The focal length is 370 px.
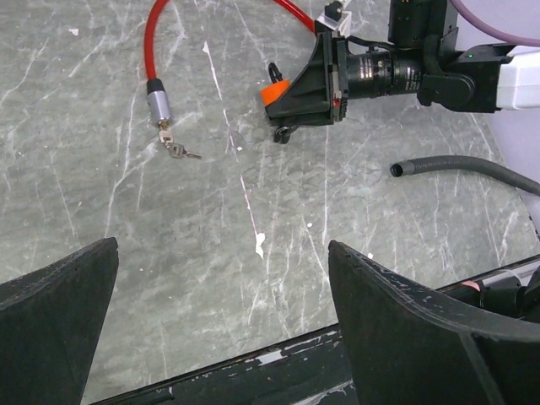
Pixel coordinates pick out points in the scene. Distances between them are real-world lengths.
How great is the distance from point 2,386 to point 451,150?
769 millimetres

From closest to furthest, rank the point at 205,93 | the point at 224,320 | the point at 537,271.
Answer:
the point at 224,320
the point at 205,93
the point at 537,271

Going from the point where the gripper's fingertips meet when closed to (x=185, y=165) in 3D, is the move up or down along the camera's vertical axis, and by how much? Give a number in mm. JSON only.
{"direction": "up", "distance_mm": 65}

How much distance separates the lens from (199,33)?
1.743 feet

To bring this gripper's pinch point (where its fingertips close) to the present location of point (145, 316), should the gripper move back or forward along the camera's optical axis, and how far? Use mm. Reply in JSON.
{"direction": "forward", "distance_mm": 229}

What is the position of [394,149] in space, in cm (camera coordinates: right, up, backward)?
(21.0, 9.0, -64.2)

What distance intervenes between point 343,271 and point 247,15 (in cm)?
56.7

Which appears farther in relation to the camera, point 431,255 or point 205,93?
point 431,255

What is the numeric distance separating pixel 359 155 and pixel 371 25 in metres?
0.306

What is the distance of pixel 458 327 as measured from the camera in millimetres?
68

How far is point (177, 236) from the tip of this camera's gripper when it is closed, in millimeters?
287

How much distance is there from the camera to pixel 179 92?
0.483m

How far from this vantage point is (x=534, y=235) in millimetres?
745

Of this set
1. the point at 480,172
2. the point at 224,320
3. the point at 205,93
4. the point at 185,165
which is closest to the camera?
the point at 224,320

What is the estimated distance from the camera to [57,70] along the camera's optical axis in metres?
0.415

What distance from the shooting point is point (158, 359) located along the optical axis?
14.55 inches

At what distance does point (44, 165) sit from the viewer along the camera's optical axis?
37.6 centimetres

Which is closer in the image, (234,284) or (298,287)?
(234,284)

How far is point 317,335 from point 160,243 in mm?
227

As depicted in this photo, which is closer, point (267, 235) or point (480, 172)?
point (267, 235)

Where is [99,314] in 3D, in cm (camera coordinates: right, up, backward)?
(-6.0, -4.0, -12.3)

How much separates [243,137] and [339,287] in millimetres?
399

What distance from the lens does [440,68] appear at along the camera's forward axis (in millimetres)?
438

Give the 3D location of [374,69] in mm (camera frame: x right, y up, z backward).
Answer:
(127, 164, -463)

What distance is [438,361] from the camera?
70 millimetres

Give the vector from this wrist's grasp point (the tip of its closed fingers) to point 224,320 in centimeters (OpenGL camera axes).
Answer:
(-3.3, -11.7, -26.7)

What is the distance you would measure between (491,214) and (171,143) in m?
0.597
